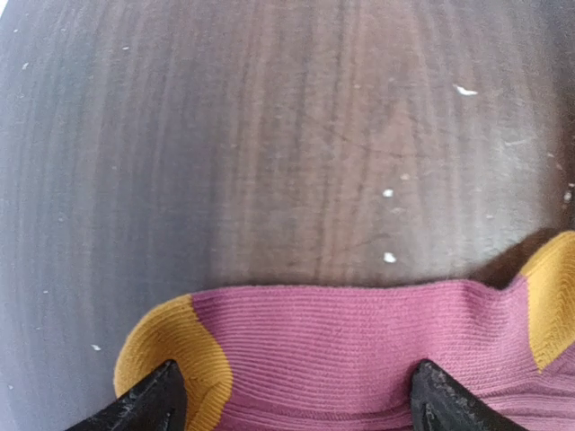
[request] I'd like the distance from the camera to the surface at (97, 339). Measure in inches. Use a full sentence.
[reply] The distance between the lens and the surface at (97, 339) is 5.0 in.
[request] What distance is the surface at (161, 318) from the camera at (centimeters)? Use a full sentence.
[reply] The depth of the surface at (161, 318) is 9.4 cm.
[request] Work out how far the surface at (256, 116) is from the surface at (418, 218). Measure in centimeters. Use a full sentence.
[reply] Measured point to point, the surface at (256, 116) and the surface at (418, 218) are 6.8 cm apart.
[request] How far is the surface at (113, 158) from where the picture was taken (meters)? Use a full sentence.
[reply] From the viewpoint of this photo, the surface at (113, 158) is 0.122 m away.
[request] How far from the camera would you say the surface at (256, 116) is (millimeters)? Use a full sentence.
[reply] From where the picture was taken, the surface at (256, 116) is about 106 mm away.
